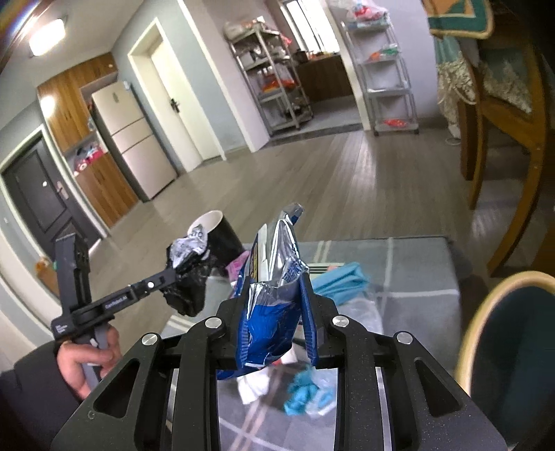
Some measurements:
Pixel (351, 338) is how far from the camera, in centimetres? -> about 6.9 centimetres
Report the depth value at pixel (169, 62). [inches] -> about 72.4 inches
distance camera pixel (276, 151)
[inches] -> about 70.6 inches
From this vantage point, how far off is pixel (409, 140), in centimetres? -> about 109.1 centimetres
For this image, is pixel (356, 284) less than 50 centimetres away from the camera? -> yes
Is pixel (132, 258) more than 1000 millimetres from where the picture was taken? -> yes
